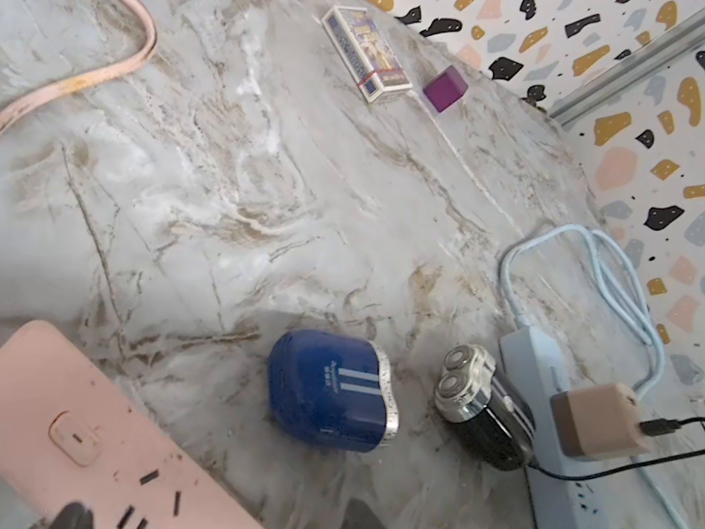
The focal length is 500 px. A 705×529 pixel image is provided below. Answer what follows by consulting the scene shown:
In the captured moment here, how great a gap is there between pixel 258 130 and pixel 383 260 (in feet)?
0.417

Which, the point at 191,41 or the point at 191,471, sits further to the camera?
the point at 191,41

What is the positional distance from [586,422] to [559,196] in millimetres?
393

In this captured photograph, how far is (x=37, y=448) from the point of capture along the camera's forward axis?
0.143 metres

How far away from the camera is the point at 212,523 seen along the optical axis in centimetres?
17.9

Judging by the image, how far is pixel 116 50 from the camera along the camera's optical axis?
0.873 ft

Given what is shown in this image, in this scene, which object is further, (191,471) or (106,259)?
(106,259)

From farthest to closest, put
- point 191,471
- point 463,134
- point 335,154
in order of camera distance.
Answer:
point 463,134
point 335,154
point 191,471

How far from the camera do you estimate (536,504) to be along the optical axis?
1.297 ft

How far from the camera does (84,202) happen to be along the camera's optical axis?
21.6cm

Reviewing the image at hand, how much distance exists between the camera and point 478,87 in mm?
697

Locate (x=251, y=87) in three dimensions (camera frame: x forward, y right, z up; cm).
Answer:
(34.9, -7.4, 11.8)

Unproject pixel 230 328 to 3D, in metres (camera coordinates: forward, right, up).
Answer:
(0.256, -0.065, -0.032)

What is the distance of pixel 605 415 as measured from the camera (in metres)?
0.390

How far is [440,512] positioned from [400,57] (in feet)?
1.355

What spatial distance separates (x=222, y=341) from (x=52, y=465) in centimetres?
11.1

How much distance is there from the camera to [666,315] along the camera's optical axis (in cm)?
82.0

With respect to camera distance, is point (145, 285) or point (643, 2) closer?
point (145, 285)

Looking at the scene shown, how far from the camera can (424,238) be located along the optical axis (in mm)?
442

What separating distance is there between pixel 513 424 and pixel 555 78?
0.644 metres

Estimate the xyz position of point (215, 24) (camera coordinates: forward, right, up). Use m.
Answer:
(0.345, -0.099, 0.163)

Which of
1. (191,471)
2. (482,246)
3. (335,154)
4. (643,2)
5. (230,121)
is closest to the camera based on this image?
(191,471)

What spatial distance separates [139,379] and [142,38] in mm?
200
